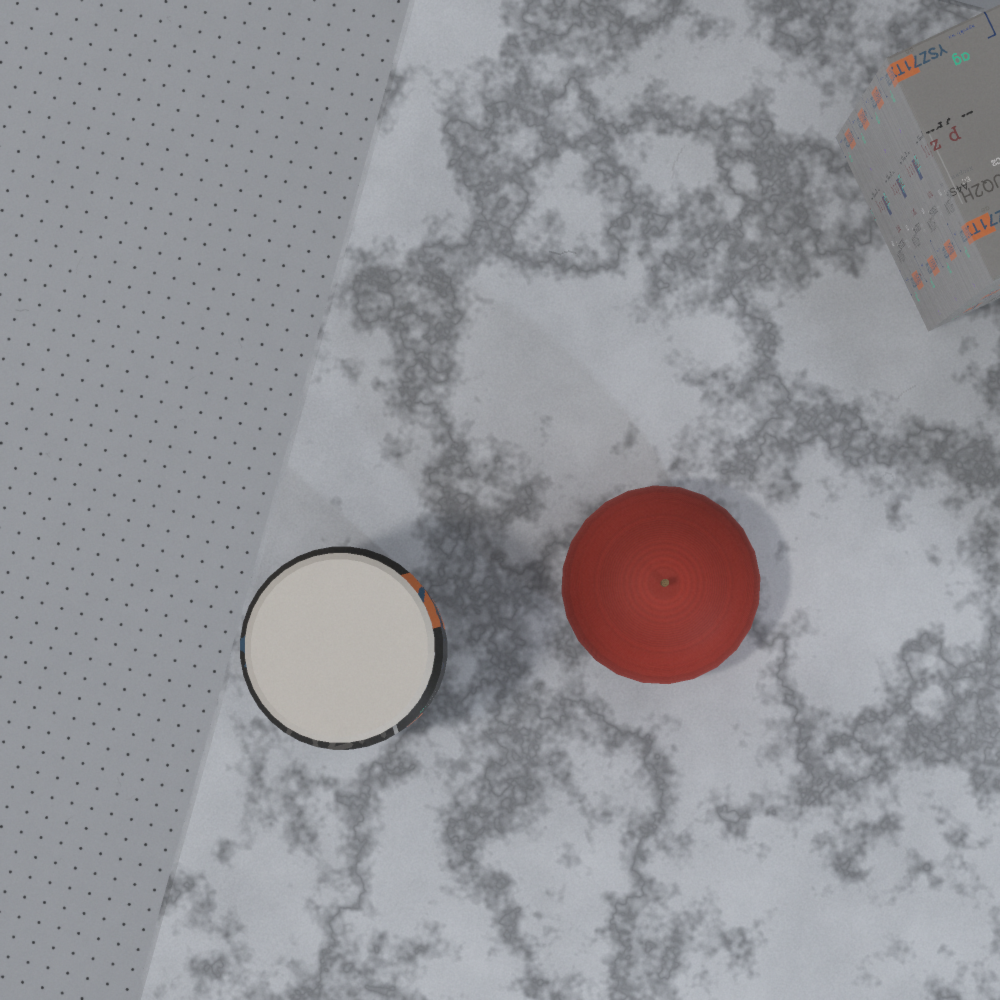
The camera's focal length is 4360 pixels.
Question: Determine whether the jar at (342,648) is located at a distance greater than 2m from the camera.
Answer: no

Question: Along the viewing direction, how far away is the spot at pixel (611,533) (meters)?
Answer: 1.5

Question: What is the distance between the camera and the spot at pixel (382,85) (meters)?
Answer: 2.2

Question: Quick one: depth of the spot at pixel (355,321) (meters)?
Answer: 1.5

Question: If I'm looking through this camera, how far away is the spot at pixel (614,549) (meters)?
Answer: 1.5

